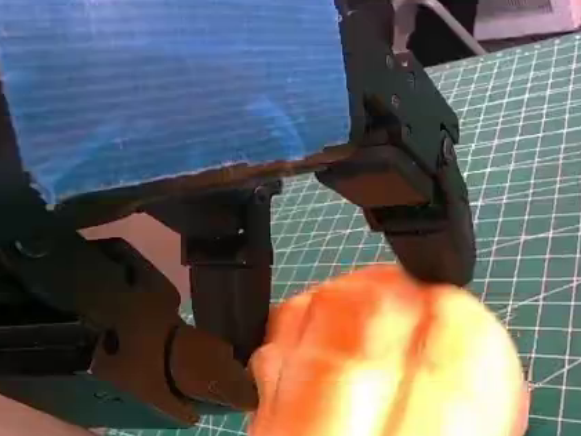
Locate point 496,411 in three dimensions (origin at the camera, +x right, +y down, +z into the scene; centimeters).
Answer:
(5.0, 4.7, 12.5)

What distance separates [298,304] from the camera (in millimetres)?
148

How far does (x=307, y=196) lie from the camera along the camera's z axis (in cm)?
28.3

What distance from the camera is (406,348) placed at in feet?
0.432

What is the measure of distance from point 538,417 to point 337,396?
61 millimetres

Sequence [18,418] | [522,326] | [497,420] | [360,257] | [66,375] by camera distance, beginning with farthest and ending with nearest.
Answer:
[18,418], [360,257], [522,326], [497,420], [66,375]

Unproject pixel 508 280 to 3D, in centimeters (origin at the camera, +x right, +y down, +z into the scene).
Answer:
(7.5, 2.2, 18.0)

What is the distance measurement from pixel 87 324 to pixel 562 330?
0.138 m

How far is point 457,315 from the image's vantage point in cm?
13.4

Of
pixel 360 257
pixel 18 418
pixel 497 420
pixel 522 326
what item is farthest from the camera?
pixel 18 418

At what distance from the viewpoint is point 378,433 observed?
123mm

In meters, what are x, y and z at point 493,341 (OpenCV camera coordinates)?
(0.051, 0.031, 0.132)

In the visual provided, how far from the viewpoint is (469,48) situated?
1.324 metres

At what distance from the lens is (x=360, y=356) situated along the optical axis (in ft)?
0.431

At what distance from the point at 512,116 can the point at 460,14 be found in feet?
3.900

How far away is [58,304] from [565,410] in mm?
131

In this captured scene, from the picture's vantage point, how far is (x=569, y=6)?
4.427ft

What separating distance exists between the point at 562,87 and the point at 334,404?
0.192 m

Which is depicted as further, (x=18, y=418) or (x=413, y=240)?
(x=18, y=418)

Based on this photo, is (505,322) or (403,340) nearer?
(403,340)

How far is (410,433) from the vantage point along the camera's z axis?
0.402 feet

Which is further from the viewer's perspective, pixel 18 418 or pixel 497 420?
pixel 18 418
